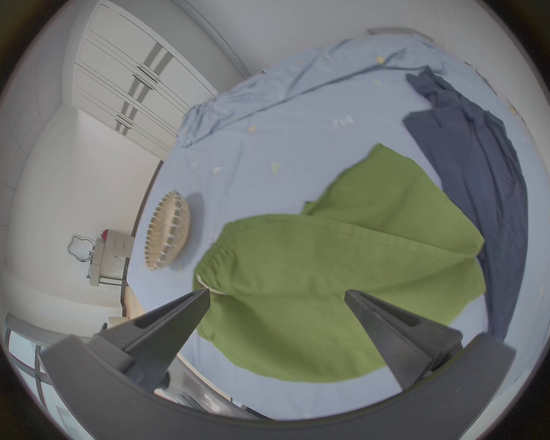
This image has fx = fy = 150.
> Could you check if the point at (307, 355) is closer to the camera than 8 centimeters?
nope
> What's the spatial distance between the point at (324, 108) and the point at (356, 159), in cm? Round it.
roughly 21 centimeters
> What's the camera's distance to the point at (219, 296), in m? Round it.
roughly 0.27 meters
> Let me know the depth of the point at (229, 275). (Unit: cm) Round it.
roughly 26 centimeters
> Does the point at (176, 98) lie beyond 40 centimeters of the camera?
yep
